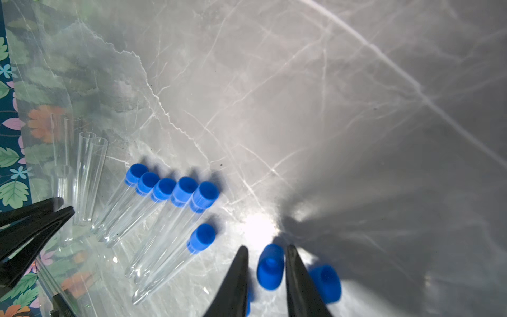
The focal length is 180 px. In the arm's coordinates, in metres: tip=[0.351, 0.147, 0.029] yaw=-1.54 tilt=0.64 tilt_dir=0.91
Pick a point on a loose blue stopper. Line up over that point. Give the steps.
Loose blue stopper: at (270, 267)
Where the gripper would land: (263, 254)
Error right in the image ≈ 0.005 m
Error up in the image ≈ -0.004 m
Image right, in the arm's axes = (cos(yaw), sin(yaw)) = (cos(-1.54), sin(-1.54)) = (0.031, -1.000)
Image up, in the arm's axes = (-sin(yaw), cos(yaw)) = (1.000, 0.031)
Move = error right · image right + error up · image up = 0.005 · (0.031, -1.000) + (-0.004) · (1.000, 0.031) = (-0.004, -0.005) m
Goal = tip + move = (0.351, 0.147) + (-0.004, -0.005) = (0.347, 0.142) m
Length of the move = √((-0.004)² + (-0.005)²) = 0.006 m
Lined up before moving (within 0.02 m)? 0.006 < 0.02, so yes
